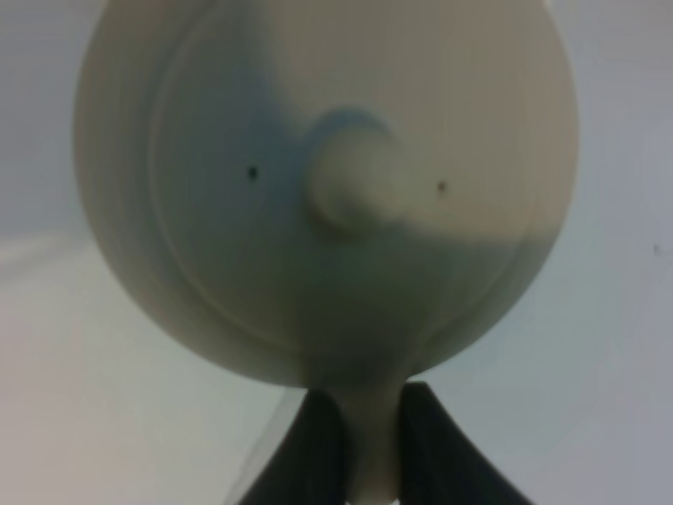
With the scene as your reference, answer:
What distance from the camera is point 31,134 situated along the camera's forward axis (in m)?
0.177

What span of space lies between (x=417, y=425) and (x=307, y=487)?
0.022 m

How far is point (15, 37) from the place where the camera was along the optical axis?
15.6 centimetres

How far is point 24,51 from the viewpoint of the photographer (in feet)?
0.525

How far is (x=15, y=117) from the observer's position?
17.0 cm

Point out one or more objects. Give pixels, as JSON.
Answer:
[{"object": "brown teapot", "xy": [325, 179]}]

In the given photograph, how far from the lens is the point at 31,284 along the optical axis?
0.196 metres

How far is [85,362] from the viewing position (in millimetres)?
227

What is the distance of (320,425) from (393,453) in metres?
0.018

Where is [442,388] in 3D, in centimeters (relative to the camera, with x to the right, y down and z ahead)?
(4.6, 6.0, 28.3)

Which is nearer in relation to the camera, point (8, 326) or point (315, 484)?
point (315, 484)

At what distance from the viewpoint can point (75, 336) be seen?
0.217 m

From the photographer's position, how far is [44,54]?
0.539ft

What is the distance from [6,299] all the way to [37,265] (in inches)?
0.51

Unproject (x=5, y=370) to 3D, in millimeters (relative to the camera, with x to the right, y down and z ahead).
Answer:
(-105, 37, 204)

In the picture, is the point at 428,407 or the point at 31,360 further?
the point at 31,360

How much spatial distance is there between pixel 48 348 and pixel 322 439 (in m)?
0.148
